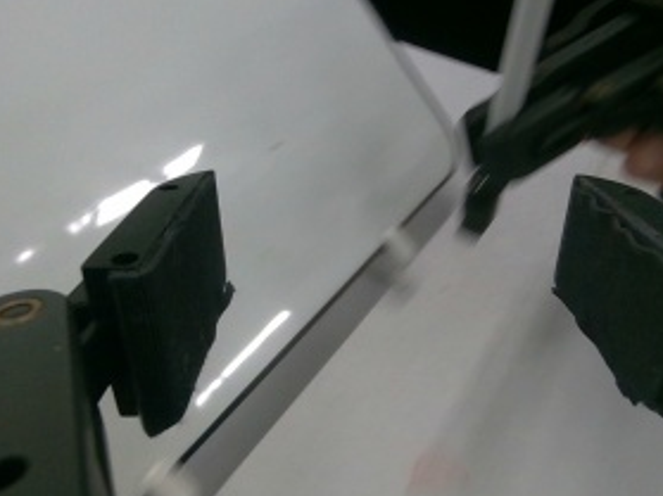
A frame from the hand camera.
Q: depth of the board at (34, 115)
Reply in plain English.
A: From the viewpoint of this photo, the board at (34, 115) is 21.3 cm away.
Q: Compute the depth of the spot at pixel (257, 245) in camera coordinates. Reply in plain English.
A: By my estimate, the spot at pixel (257, 245) is 25.1 cm from the camera.
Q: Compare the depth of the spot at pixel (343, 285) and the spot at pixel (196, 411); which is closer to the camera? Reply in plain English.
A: In the depth comparison of the spot at pixel (343, 285) and the spot at pixel (196, 411), the closer one is the spot at pixel (196, 411).
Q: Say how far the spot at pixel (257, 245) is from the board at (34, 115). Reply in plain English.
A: The spot at pixel (257, 245) and the board at (34, 115) are 10.6 cm apart.
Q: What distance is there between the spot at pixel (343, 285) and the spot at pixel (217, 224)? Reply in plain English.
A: The spot at pixel (343, 285) and the spot at pixel (217, 224) are 16.6 cm apart.
